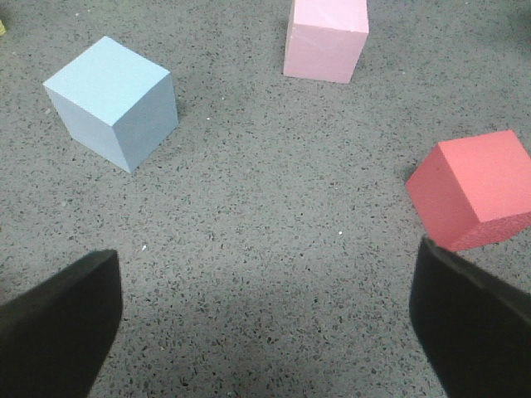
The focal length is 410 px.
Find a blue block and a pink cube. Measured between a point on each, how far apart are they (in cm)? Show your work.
Blue block: at (113, 97), depth ≈ 27.2 cm
Pink cube: at (469, 190), depth ≈ 26.3 cm
Gap in the image plane ≈ 24.0 cm
Depth gap = 27.2 - 26.3 = 0.9 cm
Total distance = √(gap in the image plane² + depth gap²) = √(24.0² + 0.9²) = 24.0 cm
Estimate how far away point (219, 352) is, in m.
0.256
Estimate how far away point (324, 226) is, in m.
0.306
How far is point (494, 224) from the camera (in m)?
0.264
